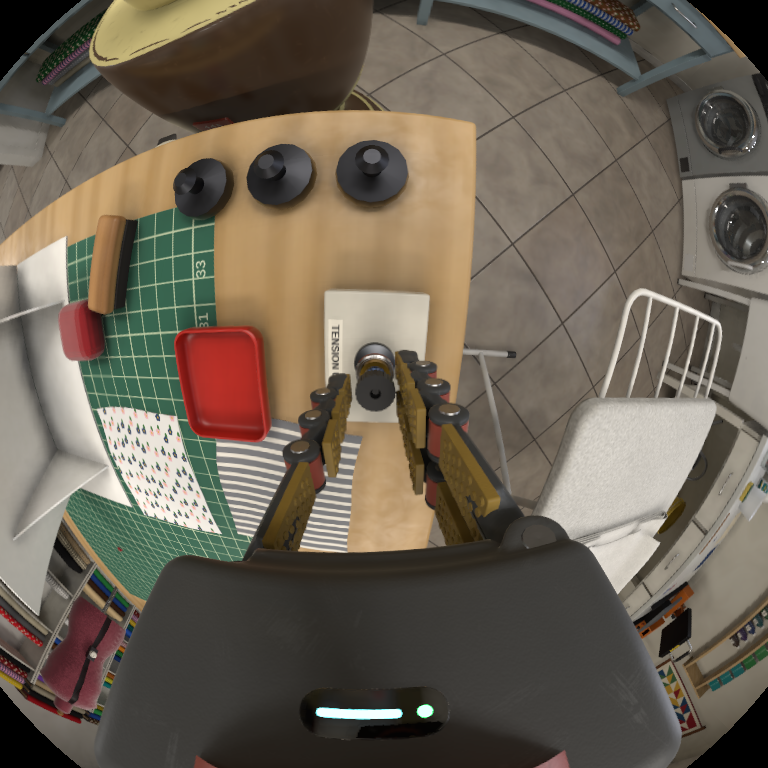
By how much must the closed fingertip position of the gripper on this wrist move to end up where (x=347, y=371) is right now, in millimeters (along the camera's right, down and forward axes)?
(-23, -19, 65)

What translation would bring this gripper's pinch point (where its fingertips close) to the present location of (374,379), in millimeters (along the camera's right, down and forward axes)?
(0, -11, 2)

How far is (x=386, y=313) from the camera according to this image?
218mm

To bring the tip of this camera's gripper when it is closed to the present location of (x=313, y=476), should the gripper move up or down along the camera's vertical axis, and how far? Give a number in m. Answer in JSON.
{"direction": "down", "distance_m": 0.027}

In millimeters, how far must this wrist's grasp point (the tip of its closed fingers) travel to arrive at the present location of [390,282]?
115

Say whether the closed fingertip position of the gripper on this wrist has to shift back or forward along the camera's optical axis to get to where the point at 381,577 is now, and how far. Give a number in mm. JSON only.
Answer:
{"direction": "back", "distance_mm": 126}

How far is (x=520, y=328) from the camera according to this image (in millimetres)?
1105

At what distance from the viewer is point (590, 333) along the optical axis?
3.670 feet

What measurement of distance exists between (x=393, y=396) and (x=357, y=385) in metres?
0.022

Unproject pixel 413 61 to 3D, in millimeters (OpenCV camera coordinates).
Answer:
(118, -1290, 661)

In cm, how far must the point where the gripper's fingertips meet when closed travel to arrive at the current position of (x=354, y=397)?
7.6

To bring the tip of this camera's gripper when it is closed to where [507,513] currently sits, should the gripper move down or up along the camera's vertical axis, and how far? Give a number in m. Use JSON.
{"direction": "down", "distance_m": 0.023}

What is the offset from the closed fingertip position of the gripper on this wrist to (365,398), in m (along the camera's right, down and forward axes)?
(-0.005, 0.000, 0.006)

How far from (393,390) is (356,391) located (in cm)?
2.2

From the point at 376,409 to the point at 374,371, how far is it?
23 millimetres

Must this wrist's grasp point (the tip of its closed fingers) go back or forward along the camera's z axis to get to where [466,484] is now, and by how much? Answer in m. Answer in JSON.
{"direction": "back", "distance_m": 0.092}

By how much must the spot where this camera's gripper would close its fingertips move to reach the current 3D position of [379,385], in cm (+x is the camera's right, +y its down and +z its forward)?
(0.3, -0.8, 0.3)

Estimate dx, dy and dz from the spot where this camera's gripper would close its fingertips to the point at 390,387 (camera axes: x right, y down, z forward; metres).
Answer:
(0.010, -0.007, 0.004)

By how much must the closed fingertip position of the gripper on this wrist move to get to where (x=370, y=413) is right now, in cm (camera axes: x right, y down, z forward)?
(-0.6, 1.6, 8.0)

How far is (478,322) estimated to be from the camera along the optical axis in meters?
1.093
